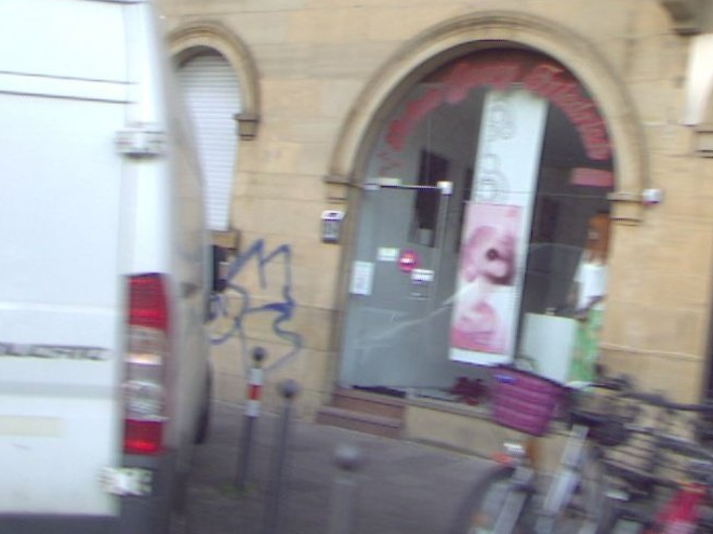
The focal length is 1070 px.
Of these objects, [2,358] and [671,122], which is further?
[671,122]

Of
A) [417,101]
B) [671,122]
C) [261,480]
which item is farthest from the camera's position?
[417,101]

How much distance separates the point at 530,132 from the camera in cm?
961

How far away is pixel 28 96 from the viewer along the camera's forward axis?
3.69 metres

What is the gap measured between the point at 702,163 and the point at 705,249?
2.14 ft

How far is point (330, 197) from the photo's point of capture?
10.2 metres

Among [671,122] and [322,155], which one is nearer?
[671,122]

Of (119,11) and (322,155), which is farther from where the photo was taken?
(322,155)

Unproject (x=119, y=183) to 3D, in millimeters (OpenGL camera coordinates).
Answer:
(-805, 272, -3702)

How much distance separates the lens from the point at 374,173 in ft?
34.7

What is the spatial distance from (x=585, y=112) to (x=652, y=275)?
1.56 meters

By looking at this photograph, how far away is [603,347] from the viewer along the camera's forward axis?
28.2 ft

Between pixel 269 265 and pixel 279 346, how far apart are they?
2.56ft

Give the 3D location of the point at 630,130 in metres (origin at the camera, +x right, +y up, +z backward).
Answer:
(2.22, 1.06, -8.61)

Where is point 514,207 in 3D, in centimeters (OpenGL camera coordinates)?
(142, 52, -962)

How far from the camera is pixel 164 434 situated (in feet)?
12.3

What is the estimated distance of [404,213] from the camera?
11.2 meters

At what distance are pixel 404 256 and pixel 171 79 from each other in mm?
6513

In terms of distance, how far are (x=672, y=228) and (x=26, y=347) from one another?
5.98m

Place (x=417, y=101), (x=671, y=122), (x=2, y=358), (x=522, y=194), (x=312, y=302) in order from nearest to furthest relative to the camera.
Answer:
(x=2, y=358) < (x=671, y=122) < (x=522, y=194) < (x=312, y=302) < (x=417, y=101)

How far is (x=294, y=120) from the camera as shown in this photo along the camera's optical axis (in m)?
10.6

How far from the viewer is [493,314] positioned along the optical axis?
31.5ft

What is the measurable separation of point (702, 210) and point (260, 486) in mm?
3977
